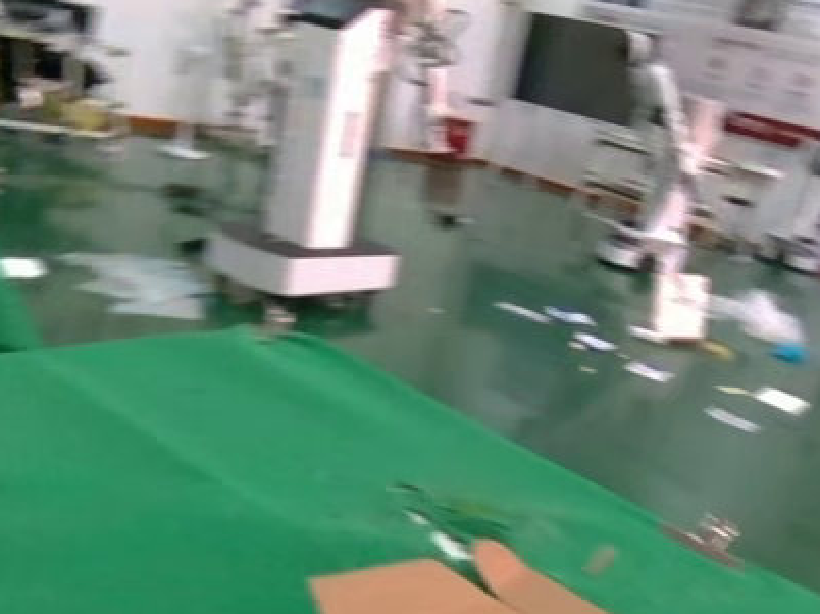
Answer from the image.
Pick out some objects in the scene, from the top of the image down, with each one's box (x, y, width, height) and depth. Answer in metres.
black monitor screen: [514, 14, 118, 112]; 6.324 m
white robot: [596, 33, 108, 240]; 5.309 m
red bucket: [445, 116, 32, 45]; 6.784 m
white plastic bag: [734, 290, 70, 55]; 4.830 m
white paper sheet: [110, 298, 96, 22]; 3.207 m
white paper sheet: [753, 388, 57, 28]; 3.724 m

